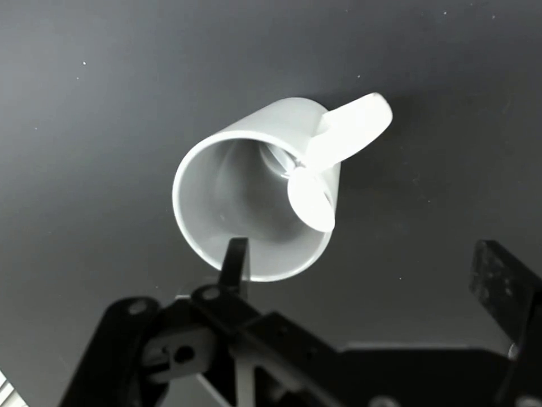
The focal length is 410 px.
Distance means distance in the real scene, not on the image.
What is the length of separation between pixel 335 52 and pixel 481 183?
144 millimetres

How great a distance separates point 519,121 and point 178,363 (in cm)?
27.3

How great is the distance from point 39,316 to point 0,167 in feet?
0.62

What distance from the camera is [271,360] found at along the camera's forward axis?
84mm

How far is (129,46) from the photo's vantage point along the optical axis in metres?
0.33

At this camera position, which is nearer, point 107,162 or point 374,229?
point 374,229

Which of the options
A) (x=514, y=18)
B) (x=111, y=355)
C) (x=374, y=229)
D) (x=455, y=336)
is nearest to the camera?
(x=111, y=355)

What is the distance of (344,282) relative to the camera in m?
0.37

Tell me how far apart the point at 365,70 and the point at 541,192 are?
15.5cm

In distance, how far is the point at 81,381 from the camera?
85mm

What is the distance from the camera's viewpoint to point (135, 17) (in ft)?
1.04

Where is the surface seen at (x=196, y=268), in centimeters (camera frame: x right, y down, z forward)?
(-7.2, 6.3, 40.4)

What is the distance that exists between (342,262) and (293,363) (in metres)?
0.28

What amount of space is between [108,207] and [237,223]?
0.620 feet

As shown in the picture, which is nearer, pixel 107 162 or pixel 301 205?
pixel 301 205

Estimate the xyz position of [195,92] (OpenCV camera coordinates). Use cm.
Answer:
(-5.9, -8.7, 32.8)

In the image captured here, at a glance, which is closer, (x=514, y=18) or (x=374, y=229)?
(x=514, y=18)

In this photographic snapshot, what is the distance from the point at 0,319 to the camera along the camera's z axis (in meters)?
0.52

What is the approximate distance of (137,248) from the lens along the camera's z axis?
0.41 metres

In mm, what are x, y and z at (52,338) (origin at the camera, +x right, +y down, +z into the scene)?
(-263, 163, 508)

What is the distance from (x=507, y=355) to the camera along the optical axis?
0.35 metres

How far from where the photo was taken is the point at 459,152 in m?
0.30

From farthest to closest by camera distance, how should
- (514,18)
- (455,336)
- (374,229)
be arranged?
(455,336) > (374,229) > (514,18)
